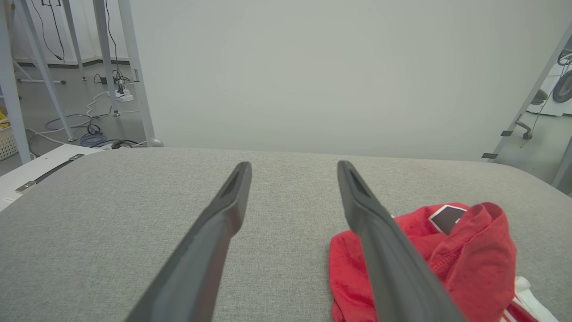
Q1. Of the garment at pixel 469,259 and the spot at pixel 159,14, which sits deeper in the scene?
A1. the spot at pixel 159,14

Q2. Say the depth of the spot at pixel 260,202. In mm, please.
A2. 312mm

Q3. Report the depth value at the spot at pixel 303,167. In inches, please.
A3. 16.0in

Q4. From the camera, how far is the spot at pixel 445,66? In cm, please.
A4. 60.2cm

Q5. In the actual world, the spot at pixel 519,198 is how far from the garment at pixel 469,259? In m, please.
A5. 0.380m

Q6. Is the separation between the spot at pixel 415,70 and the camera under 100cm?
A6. yes

